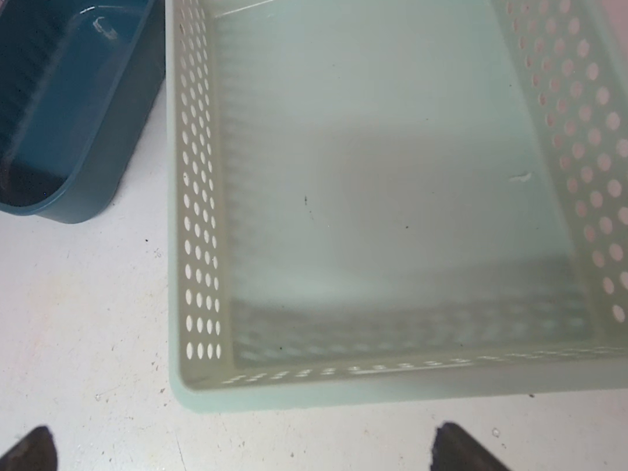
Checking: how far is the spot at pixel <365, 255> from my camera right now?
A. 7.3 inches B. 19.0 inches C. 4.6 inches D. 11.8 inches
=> D
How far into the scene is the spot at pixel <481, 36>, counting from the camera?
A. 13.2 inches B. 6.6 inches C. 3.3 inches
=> A
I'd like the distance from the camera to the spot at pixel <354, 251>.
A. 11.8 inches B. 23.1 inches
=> A
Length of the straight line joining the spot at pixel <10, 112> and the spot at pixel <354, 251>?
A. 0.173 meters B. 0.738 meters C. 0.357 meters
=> C
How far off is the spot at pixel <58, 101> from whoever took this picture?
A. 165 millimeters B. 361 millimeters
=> B
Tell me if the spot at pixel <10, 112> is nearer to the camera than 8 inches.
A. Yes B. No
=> B
